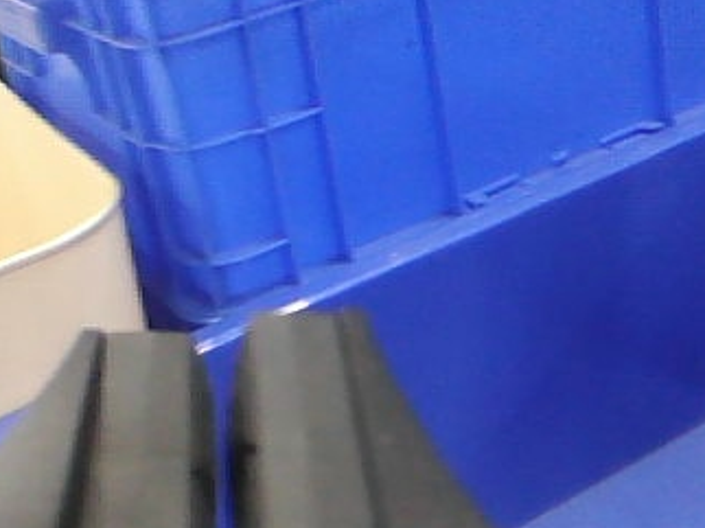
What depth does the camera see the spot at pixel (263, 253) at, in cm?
49.3cm.
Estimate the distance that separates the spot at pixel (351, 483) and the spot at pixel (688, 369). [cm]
56.3cm.
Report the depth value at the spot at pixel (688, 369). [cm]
62.0cm.
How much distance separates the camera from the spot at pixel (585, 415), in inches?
23.2in.
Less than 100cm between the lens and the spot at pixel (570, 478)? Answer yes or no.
Yes.
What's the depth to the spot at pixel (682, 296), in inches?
23.7in.
